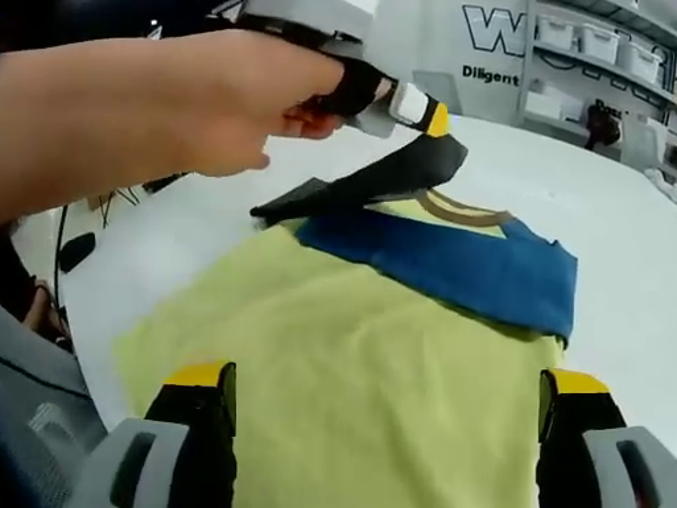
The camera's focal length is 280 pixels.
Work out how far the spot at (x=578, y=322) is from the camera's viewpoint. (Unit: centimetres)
18.1 centimetres.
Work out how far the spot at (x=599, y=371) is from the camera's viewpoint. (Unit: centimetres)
13.8 centimetres.
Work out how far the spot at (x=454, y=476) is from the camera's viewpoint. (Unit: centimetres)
11.4 centimetres.
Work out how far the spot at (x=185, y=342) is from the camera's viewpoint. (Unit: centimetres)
21.2 centimetres.
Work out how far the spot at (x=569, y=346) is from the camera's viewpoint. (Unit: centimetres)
16.7 centimetres.
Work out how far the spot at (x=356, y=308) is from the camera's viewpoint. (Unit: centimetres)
23.0 centimetres.
